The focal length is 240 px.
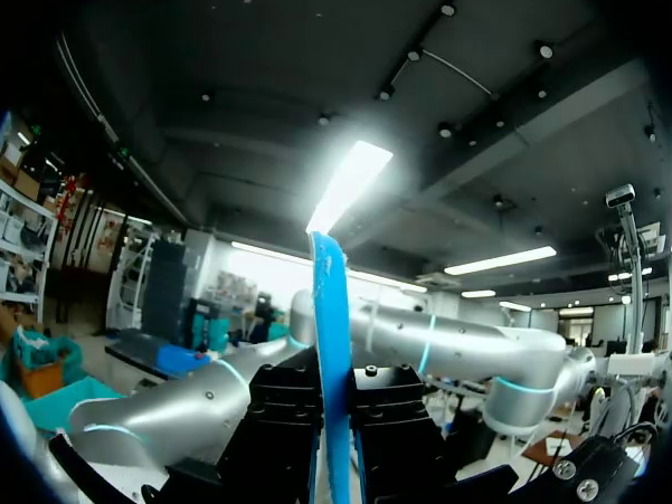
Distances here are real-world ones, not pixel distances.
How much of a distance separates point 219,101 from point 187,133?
90.8 centimetres

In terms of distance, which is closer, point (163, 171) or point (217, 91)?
point (217, 91)

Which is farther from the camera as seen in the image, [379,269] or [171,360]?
[379,269]

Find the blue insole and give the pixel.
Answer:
[331,357]

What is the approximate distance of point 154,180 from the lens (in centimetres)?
304.8

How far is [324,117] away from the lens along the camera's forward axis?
2161mm

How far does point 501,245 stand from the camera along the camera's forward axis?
3320 mm

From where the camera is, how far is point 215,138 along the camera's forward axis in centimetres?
260.8

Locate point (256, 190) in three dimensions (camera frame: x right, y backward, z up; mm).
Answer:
(-1367, -3843, 1071)

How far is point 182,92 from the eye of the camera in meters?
1.83

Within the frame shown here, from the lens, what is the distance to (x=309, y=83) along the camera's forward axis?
5.797ft

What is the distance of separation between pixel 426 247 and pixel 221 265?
4328 mm

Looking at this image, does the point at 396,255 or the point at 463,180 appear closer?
the point at 463,180

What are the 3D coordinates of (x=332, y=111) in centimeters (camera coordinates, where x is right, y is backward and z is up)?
(-3.3, -206.4, 140.7)

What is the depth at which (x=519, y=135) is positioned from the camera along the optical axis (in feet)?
4.04

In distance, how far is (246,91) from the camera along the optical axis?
74.69 inches

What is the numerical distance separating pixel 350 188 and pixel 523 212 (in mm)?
2567

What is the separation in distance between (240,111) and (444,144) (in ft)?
7.34
